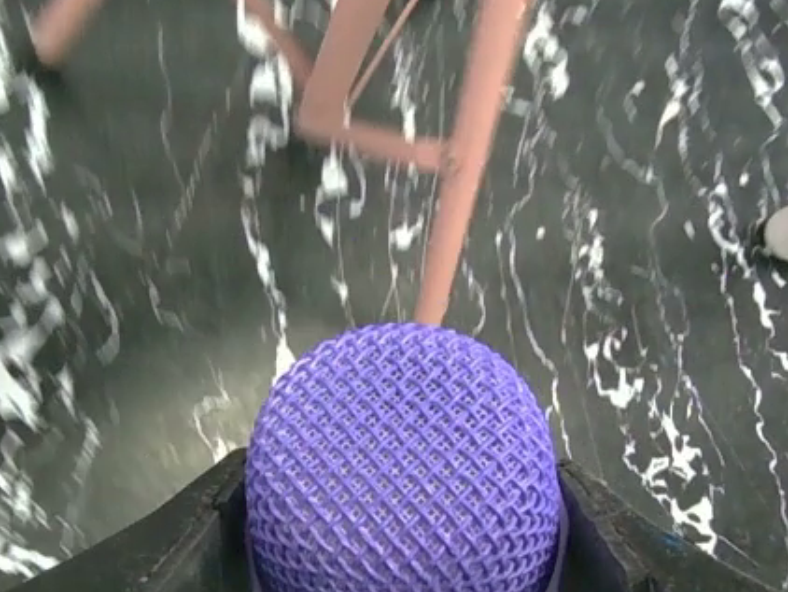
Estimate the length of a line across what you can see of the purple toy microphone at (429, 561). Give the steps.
True size ≈ 4.7 cm
Opposite edges: (251, 561), (561, 561)
Apparent size = 561 − 251 = 310 px
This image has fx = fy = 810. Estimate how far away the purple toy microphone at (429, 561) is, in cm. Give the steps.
Depth = focal length × true size ÷ apparent size = 810 × 4.7 ÷ 310 = 12.3 cm
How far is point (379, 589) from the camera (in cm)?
11.6
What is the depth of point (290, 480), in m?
0.12
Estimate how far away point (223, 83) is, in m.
0.42
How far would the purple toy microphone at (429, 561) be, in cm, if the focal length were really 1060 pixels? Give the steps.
Depth = focal length × true size ÷ apparent size = 1060 × 4.7 ÷ 310 = 16.1 cm
